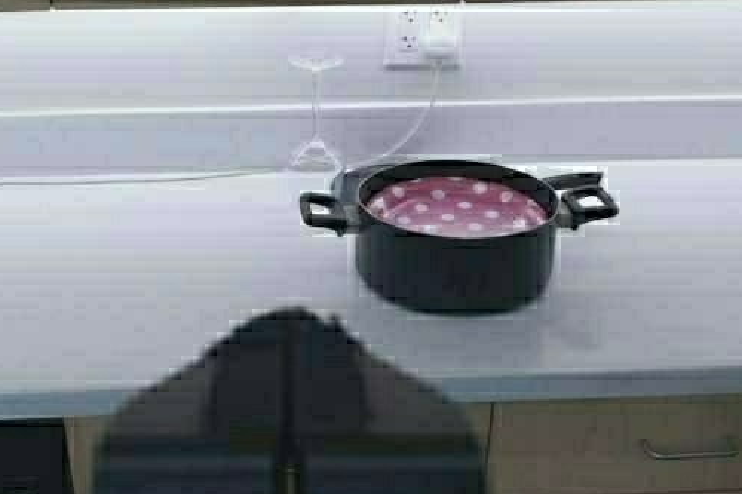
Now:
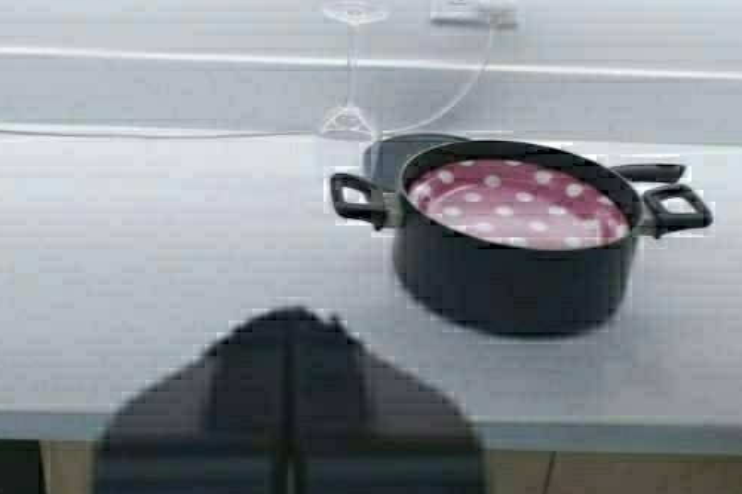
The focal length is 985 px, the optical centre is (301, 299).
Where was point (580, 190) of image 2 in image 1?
[510, 196]
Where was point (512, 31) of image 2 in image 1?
[454, 73]
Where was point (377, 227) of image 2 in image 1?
[340, 234]
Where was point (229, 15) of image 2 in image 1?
[209, 71]
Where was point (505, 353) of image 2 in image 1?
[452, 329]
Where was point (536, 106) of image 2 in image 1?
[480, 135]
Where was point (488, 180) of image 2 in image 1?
[434, 193]
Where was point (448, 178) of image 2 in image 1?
[400, 194]
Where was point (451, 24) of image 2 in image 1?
[402, 69]
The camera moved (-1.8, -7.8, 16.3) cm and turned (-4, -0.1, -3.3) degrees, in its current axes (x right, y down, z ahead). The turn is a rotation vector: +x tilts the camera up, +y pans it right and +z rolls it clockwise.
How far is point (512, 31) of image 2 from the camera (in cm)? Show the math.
Same point in image 1: (454, 73)
Lens distortion: small
Corrected for the turn = (454, 73) rotated by (4, 0.1, 3.3) degrees = (474, 9)
Shift in x = 474 − 512 = -38 px
Pixels from centre = 474 − 301 = 173 px
Depth = (focal length × move right − pixels from centre × move ahead) ÷ shift = (985 × (-1.8) − 173 × 16.3) ÷ (-38) = (-1773 − 2819.9) ÷ (-38) = -4592.9 ÷ (-38) = 120.9 cm
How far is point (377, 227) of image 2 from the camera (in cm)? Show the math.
Same point in image 1: (340, 234)
Lens distortion: small
Corrected for the turn = (340, 234) rotated by (4, 0.1, 3.3) degrees = (348, 167)
Shift in y = 167 − 227 = -60 px
Pixels from centre = 167 − 299 = -132 px
Depth = (focal length × move down − pixels from centre × move ahead) ÷ shift = (985 × (-7.8) − (-132) × 16.3) ÷ (-60) = (-7683 − (-2151.6)) ÷ (-60) = -5531.4 ÷ (-60) = 92.2 cm
